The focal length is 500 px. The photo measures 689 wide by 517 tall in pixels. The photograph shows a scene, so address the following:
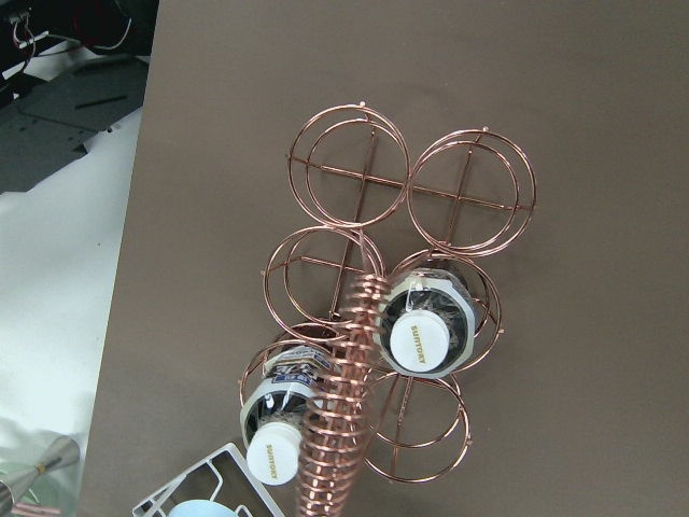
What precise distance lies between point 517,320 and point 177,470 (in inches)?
14.69

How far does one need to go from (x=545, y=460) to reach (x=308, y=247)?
0.30m

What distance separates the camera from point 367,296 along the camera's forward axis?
32.4cm

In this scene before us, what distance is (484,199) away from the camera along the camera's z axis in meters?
0.45

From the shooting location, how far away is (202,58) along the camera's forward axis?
1.546ft

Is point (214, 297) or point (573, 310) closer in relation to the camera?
point (573, 310)

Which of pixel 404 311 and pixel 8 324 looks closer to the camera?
pixel 404 311

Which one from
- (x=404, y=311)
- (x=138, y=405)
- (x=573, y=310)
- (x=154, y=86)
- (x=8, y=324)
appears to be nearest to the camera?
(x=404, y=311)

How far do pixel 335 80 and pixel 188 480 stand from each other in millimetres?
422

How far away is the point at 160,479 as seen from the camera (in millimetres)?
521

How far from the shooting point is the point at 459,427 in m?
0.47

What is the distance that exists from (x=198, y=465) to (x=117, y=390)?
114 mm

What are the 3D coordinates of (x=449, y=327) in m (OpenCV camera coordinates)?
(0.066, 0.042, 0.315)

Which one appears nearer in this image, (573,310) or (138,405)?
(573,310)

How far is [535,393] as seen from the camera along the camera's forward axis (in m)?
0.46

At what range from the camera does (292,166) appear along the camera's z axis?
47.1 centimetres

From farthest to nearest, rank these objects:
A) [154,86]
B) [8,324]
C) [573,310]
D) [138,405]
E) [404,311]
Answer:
[8,324] > [138,405] > [154,86] > [573,310] > [404,311]

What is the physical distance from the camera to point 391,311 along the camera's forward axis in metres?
0.33

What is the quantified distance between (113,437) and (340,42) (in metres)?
0.46

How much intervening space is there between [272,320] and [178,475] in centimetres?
19.5

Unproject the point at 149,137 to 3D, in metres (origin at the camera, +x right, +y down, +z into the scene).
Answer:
(-0.190, -0.120, 0.486)

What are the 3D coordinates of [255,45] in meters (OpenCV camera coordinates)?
(-0.083, -0.200, 0.464)

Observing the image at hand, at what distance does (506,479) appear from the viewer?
0.47 m
